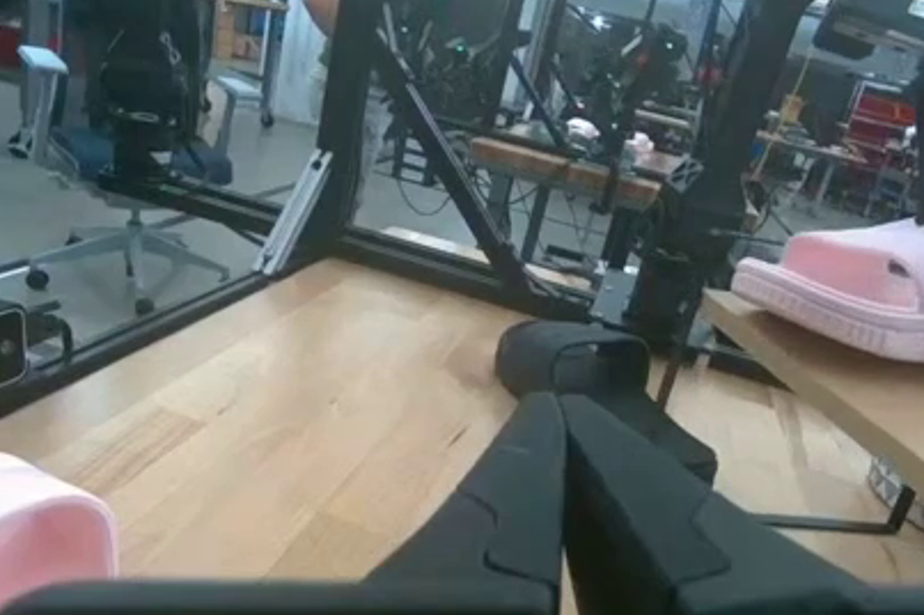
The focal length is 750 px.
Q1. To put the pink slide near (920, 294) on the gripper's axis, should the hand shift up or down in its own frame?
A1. down

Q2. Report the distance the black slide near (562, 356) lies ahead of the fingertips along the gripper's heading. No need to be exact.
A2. 41 cm

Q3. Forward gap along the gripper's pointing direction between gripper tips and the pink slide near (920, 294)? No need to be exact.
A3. 21 cm

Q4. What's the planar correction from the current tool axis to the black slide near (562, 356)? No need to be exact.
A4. right by 5 cm and down by 16 cm

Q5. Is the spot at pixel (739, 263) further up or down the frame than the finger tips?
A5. up

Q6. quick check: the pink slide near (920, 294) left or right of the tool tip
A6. right

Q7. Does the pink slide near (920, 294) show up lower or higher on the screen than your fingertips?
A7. higher

